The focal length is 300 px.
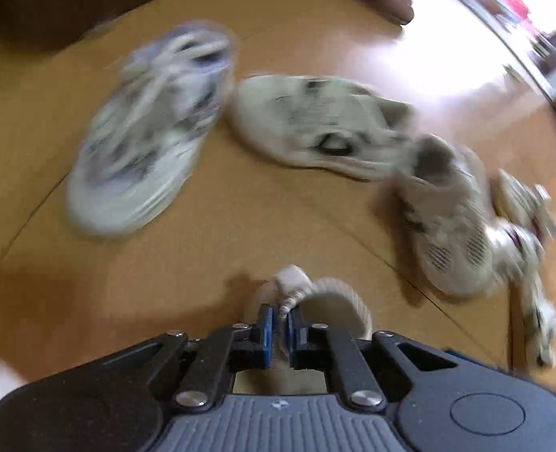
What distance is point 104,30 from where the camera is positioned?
0.737 ft

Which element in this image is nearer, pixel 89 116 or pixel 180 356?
pixel 180 356

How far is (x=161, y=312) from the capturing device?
171 mm

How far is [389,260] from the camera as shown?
244 mm

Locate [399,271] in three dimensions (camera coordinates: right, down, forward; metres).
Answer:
(0.106, 0.039, 0.244)

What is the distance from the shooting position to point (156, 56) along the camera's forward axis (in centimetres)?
13.3

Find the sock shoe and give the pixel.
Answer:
[322, 297]

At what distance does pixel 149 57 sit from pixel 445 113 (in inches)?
16.34

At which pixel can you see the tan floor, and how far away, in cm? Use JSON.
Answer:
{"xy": [202, 245], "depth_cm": 19.4}

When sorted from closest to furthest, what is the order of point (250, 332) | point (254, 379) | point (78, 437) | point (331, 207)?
point (78, 437)
point (250, 332)
point (254, 379)
point (331, 207)

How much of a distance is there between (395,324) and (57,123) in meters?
0.323

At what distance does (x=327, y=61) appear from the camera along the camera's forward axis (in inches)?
12.28

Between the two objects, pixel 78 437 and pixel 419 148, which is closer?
pixel 78 437

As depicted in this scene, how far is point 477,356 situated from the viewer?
9.89 inches

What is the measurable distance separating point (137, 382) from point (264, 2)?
432mm

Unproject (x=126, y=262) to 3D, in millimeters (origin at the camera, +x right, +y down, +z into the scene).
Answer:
(-97, 22, 173)

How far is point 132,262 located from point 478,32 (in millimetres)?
1439

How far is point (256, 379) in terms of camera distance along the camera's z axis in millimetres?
175

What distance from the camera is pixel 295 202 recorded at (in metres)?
0.230
